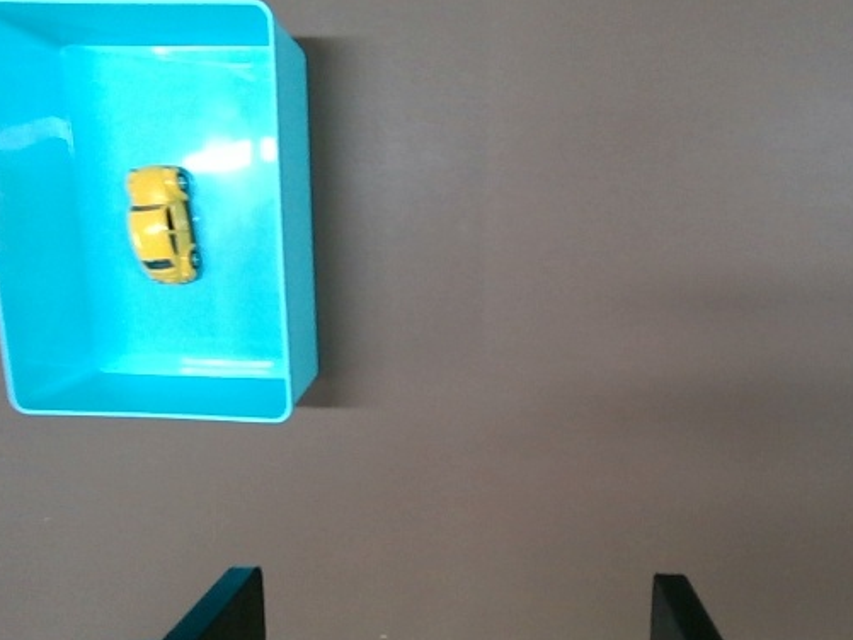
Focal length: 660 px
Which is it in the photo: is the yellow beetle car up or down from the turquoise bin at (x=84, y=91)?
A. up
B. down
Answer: B
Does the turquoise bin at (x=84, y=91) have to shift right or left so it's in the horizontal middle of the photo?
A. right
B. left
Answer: A
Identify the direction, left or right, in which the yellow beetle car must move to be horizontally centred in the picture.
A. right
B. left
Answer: A
